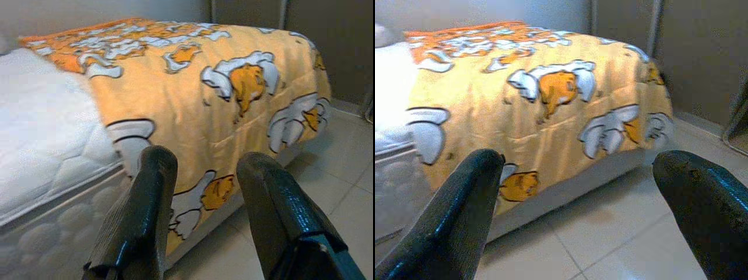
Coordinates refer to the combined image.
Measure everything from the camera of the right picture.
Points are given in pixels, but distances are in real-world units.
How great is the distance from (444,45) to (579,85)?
0.802 meters

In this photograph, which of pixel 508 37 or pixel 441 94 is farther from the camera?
pixel 508 37

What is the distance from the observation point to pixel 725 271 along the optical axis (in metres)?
0.068

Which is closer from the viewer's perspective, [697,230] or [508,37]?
[697,230]

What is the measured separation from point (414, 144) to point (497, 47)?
24.29 inches

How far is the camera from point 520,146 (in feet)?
2.306

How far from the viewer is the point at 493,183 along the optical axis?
9.1 centimetres

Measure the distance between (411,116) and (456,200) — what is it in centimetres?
63.5

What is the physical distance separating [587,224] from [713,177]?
946 millimetres

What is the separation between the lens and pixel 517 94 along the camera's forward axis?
695mm

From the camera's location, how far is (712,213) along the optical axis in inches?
2.74

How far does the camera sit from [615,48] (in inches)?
36.00

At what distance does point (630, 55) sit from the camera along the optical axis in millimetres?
881

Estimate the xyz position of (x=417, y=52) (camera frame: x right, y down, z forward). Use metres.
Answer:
(-0.653, -0.393, 1.078)

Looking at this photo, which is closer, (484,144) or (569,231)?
(484,144)

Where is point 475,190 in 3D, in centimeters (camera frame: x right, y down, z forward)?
(-2.6, 1.6, 7.3)

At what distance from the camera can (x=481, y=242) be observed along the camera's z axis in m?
0.079

